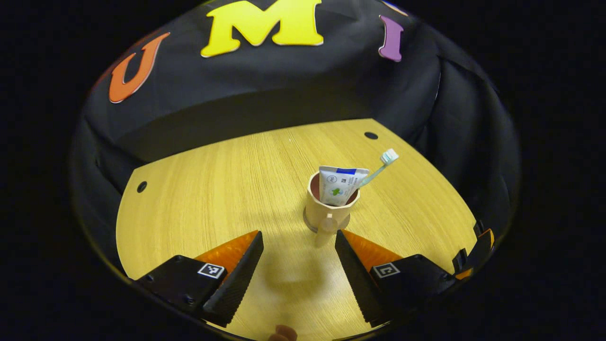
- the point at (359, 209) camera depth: 28.7 cm
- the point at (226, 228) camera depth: 24.0 cm
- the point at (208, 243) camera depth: 21.0 cm
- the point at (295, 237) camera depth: 23.8 cm
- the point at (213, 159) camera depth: 38.2 cm
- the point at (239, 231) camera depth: 23.7 cm
